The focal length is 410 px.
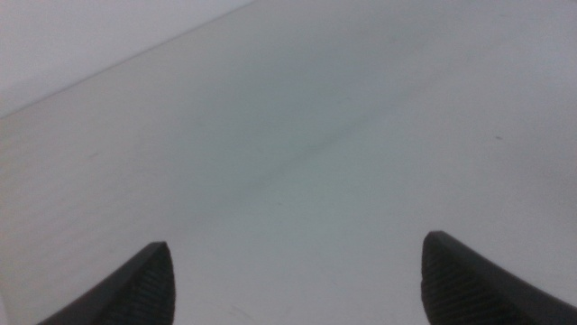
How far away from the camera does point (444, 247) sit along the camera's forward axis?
0.103m

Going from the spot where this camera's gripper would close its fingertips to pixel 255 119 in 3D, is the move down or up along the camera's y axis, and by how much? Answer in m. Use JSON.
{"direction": "up", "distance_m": 0.080}

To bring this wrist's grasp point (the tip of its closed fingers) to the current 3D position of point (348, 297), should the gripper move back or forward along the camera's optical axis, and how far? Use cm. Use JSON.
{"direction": "forward", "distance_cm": 21.7}

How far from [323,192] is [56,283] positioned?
259 mm

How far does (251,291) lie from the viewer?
349 millimetres

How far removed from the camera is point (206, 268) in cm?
36.5

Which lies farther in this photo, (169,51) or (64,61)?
(169,51)

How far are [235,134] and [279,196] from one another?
0.314 feet

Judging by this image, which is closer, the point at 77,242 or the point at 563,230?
the point at 563,230

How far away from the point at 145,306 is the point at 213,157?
0.343m

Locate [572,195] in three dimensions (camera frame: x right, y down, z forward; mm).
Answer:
(252, 29, 363)

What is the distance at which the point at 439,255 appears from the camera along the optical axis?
106 millimetres

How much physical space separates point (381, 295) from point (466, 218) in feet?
0.342

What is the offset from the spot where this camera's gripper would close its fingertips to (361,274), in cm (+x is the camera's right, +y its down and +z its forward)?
(5.9, 6.4, 22.6)

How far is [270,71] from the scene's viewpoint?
1.640 feet

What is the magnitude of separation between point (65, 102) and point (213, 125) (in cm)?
19.4

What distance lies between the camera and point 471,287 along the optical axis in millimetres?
90

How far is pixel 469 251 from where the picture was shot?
0.336ft

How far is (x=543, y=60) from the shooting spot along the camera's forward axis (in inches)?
17.98

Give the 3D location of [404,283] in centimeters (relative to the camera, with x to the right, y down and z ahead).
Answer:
(9.6, 9.9, 33.7)

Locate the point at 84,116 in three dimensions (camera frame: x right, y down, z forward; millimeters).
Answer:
(-242, -55, 488)

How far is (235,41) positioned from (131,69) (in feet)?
0.451

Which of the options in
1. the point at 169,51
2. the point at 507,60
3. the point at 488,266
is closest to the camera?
the point at 488,266

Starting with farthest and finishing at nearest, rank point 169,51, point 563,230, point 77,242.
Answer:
point 169,51 > point 77,242 > point 563,230

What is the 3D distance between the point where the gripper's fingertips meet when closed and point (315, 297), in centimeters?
23.5

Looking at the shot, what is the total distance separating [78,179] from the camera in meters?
0.439

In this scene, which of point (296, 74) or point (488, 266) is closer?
point (488, 266)
